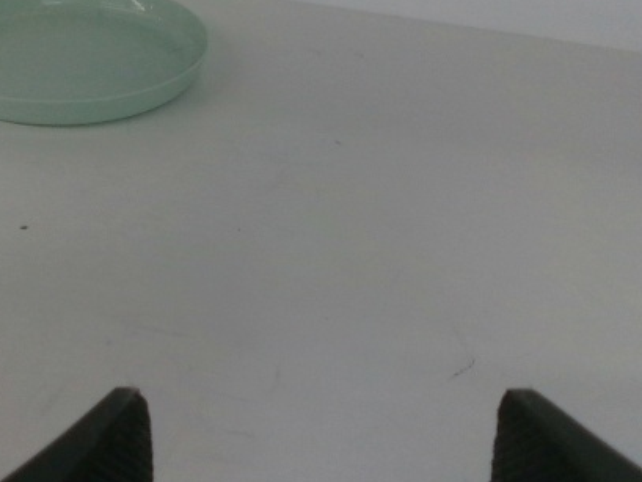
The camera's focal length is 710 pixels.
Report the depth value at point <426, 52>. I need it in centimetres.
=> 55.4 centimetres
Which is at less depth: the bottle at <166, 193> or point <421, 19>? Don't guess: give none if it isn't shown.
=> none
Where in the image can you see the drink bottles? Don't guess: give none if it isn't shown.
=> none
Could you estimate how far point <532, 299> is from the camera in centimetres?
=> 33.7 centimetres
